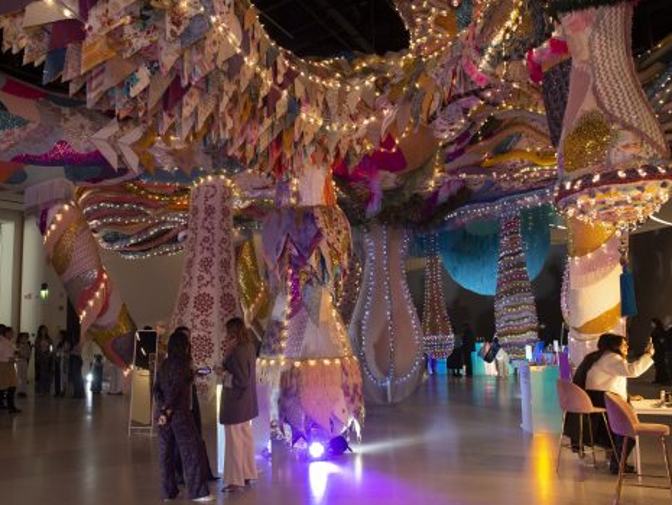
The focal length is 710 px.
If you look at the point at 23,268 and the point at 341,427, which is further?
the point at 23,268

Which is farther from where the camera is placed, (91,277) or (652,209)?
(91,277)

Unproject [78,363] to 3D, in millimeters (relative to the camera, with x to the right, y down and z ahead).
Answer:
(-4608, 1994, 12428)

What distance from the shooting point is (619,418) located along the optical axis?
4.35m

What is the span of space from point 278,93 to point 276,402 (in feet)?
8.99

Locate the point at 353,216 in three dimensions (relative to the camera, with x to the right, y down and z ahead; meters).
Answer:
(0.23, -0.48, 9.48)

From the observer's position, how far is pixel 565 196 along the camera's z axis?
4.20 meters

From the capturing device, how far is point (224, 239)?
642 centimetres

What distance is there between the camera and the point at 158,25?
136 inches

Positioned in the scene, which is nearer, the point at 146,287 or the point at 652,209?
the point at 652,209

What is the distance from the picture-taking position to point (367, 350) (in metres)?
9.24

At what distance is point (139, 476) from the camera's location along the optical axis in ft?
17.6

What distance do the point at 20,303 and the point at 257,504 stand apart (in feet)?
36.3

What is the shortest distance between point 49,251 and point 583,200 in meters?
5.30

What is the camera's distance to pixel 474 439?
23.0ft

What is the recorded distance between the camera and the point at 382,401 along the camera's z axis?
375 inches

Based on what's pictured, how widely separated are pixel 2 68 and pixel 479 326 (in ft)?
43.6

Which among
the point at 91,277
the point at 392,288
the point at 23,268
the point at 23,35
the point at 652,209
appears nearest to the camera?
the point at 23,35

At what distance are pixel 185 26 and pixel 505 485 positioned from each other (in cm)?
361

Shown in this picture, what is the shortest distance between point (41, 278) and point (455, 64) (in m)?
11.2

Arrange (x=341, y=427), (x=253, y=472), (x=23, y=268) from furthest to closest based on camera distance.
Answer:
1. (x=23, y=268)
2. (x=341, y=427)
3. (x=253, y=472)

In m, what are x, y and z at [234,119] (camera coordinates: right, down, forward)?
(-0.68, -0.89, 4.71)

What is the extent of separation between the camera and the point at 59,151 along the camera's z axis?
6491 millimetres
